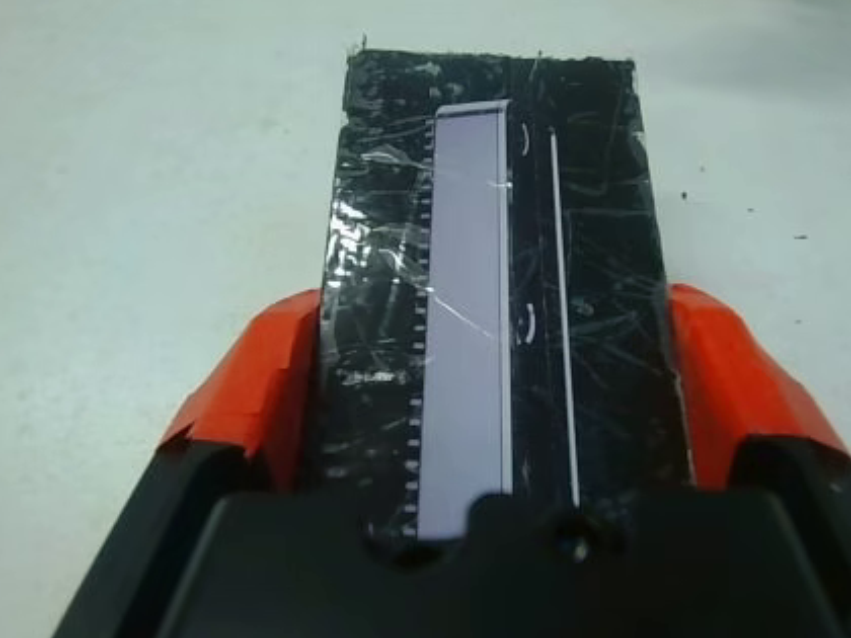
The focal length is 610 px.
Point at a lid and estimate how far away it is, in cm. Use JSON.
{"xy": [493, 235], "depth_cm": 11.5}
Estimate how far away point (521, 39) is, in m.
0.20
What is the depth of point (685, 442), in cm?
9.7
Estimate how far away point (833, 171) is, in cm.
17.4
